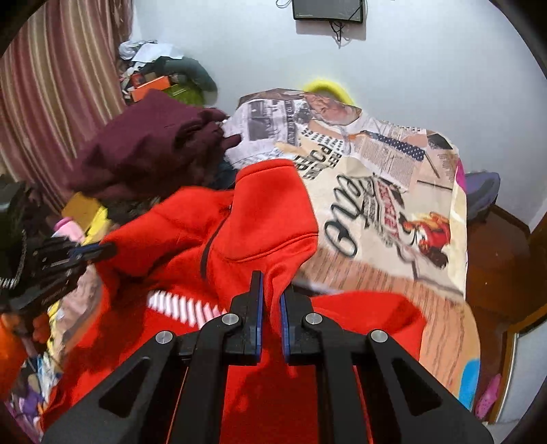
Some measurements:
The camera sees pixel column 253, row 189 at a depth of 13.5 cm.
Looking through the camera, pixel column 185, row 97 is about 121.3 cm away.
In terms of distance to the camera, between pixel column 186, row 77 and pixel column 339, row 212 the larger belongs to pixel column 186, row 77.
From the viewpoint of this photo, pixel column 201, row 83 is 118.3 cm away.
Subtracting the depth of pixel column 142, row 70 from that of pixel column 186, row 99 gives 33.0 cm.
The direct distance between pixel column 253, row 189 and pixel column 201, row 83 works out to 151.3 cm.
